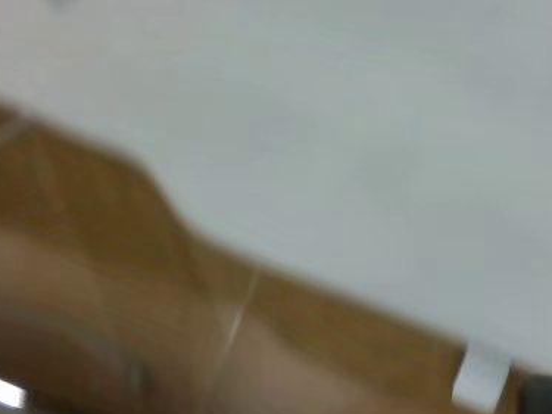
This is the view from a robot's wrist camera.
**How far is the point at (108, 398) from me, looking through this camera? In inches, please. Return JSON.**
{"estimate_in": 48.7}

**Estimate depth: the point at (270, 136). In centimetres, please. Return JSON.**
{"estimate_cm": 45.7}

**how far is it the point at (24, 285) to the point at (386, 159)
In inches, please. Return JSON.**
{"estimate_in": 35.7}

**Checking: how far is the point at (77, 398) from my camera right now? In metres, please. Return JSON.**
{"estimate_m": 1.239}

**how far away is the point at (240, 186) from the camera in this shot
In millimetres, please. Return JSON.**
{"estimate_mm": 455}

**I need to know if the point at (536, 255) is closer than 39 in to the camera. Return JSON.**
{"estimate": true}

